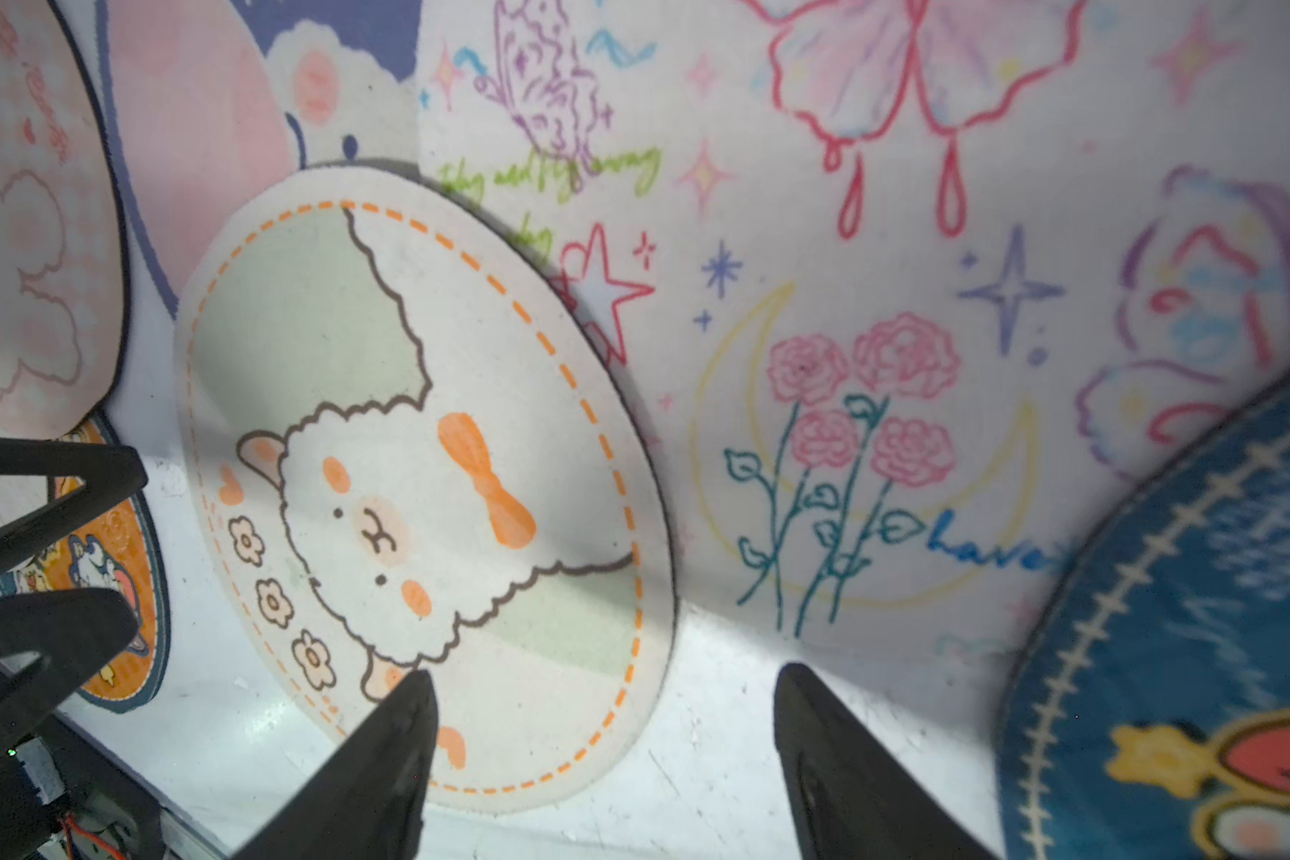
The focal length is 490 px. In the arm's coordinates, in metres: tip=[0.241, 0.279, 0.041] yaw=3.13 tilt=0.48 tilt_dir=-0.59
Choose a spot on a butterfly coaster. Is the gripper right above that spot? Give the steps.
Butterfly coaster: at (892, 295)
Going straight down, the gripper lands at: (647, 623)
Error right in the picture ≈ 0.044 m
Error up in the picture ≈ 0.073 m
Picture right, in the arm's axes = (cos(yaw), sin(yaw)) = (cos(3.13), sin(3.13)) = (-1.000, 0.012)
Picture up, in the arm's axes = (-sin(yaw), cos(yaw)) = (-0.012, -1.000)
Move = error right * picture right + error up * picture up = 0.044 * (-1.000, 0.012) + 0.073 * (-0.012, -1.000) = (-0.045, -0.072) m
Goal = tip + move = (0.241, 0.279) + (-0.045, -0.072) = (0.196, 0.207) m
Distance to move = sqrt((-0.045)^2 + (-0.072)^2) = 0.085 m
Lined up (within 0.02 m)? 0.085 >= 0.02, so no
